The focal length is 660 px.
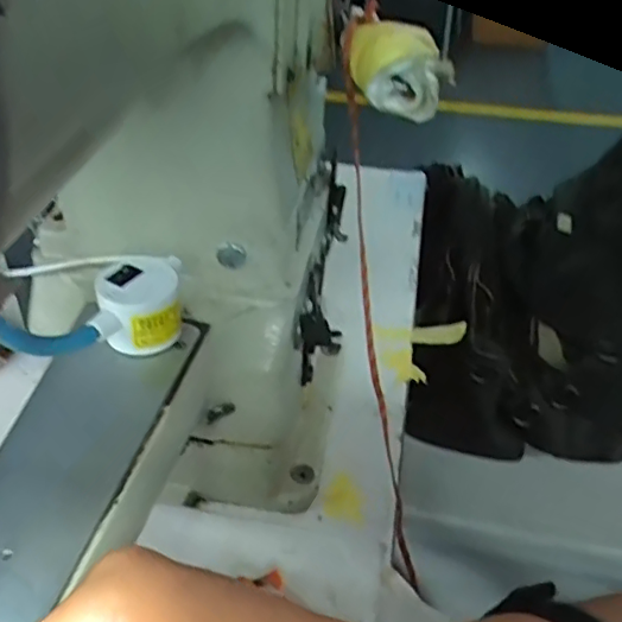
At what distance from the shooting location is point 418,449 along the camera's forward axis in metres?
0.725

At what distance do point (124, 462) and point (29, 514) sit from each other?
38mm

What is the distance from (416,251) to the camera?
0.642m

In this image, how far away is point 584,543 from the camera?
2.121ft

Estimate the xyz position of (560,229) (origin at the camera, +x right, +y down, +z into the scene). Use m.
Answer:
(0.255, -0.083, 0.676)

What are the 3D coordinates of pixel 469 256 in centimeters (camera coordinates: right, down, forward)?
(15.0, -5.1, 62.7)

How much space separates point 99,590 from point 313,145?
263 millimetres

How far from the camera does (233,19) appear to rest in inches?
9.51

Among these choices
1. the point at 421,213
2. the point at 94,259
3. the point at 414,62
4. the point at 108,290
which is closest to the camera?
the point at 414,62

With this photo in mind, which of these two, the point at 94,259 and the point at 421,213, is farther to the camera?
the point at 421,213

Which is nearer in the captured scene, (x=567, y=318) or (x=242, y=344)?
(x=242, y=344)

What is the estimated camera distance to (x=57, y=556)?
23.0 centimetres

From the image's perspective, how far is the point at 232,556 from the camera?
0.376m

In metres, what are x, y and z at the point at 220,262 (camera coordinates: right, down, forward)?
(-0.046, -0.024, 0.332)

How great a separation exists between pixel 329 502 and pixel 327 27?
28.9cm

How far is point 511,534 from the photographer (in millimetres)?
661

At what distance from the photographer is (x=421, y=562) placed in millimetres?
696

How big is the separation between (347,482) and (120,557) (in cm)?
28.5

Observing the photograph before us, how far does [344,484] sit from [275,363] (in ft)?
0.456

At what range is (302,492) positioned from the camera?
1.406 ft

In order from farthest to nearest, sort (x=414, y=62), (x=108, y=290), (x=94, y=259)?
(x=94, y=259) → (x=108, y=290) → (x=414, y=62)

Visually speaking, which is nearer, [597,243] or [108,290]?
[108,290]

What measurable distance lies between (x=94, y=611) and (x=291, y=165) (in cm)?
22.6
